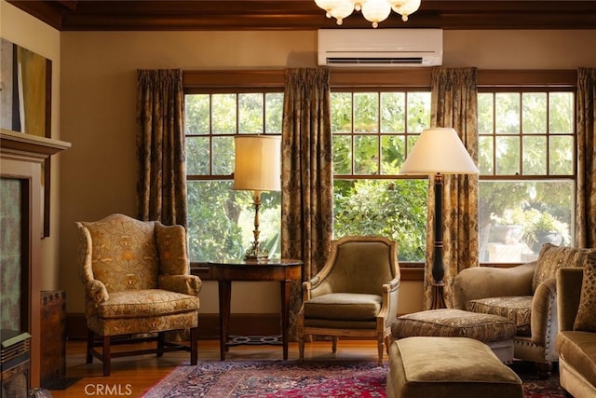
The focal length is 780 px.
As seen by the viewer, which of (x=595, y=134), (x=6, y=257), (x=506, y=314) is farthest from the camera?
(x=595, y=134)

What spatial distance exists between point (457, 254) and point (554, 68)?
1848 mm

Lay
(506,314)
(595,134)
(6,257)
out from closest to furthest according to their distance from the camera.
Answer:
(6,257) < (506,314) < (595,134)

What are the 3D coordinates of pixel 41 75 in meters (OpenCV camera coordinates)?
(-2.16, -1.04, 6.58)

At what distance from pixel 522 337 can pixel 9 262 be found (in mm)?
3481

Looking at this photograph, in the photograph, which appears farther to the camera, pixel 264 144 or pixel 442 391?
pixel 264 144

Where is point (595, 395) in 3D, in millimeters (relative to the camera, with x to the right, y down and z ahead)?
(1416, 935, 3729)

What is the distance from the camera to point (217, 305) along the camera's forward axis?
700 cm

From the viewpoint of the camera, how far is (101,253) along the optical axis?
5891mm

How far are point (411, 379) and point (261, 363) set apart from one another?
7.93 ft

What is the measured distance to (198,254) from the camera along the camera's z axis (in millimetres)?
7109

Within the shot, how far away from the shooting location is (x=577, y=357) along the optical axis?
3953mm

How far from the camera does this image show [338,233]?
278 inches

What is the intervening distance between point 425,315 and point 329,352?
4.52 ft

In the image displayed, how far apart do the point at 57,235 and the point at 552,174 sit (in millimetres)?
4447

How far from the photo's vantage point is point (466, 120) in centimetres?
679

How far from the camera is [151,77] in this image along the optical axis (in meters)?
6.92

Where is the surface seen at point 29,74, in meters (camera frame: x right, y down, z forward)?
(-2.18, -1.01, 6.35)

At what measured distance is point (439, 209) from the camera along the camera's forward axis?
19.6ft

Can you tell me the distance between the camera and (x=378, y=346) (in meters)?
5.57

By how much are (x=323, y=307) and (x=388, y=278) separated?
0.76m

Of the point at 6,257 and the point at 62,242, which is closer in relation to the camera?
the point at 6,257
